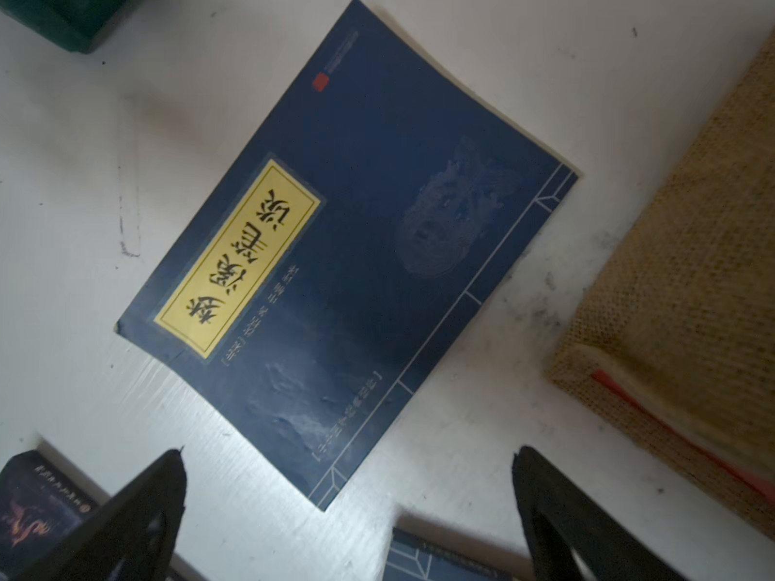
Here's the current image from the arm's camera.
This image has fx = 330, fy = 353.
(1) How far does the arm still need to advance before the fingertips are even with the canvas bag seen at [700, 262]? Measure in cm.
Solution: 3.4 centimeters
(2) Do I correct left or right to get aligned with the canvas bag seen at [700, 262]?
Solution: right
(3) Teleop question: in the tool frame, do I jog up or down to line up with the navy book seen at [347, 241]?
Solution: up
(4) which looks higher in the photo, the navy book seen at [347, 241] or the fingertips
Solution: the navy book seen at [347, 241]
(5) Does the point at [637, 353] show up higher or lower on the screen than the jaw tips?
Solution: higher
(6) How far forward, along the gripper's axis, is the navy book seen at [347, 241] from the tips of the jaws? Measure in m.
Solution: 0.089 meters
